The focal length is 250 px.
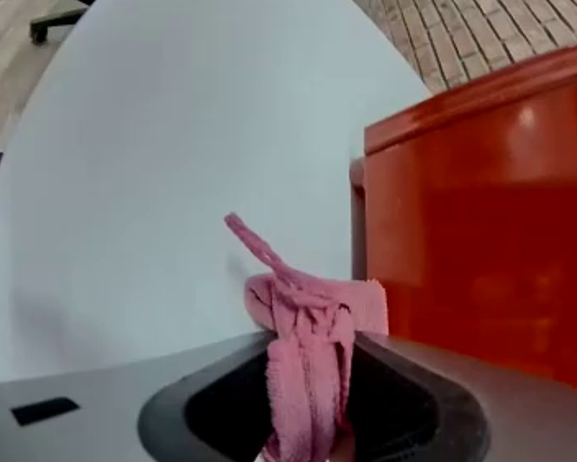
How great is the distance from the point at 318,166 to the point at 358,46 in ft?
0.617

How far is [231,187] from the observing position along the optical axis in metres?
0.120

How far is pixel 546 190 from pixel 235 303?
0.144 metres

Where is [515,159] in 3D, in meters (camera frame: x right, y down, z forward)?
(0.099, -0.030, 0.080)

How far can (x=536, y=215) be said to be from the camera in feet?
0.235

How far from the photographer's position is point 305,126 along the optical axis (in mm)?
156

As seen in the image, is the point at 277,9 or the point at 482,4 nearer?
the point at 277,9

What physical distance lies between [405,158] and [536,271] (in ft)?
0.283

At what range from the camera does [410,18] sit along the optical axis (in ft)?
1.976

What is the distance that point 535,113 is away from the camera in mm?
72

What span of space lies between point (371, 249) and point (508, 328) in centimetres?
8.1

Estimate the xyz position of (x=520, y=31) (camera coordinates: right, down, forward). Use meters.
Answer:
(0.556, -0.480, 0.336)

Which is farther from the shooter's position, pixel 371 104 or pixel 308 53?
pixel 371 104

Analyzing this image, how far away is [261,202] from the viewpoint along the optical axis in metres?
0.129

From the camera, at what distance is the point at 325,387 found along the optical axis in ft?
0.288

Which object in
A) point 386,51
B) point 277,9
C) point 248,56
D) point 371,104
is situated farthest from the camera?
point 386,51

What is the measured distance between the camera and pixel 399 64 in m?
0.311
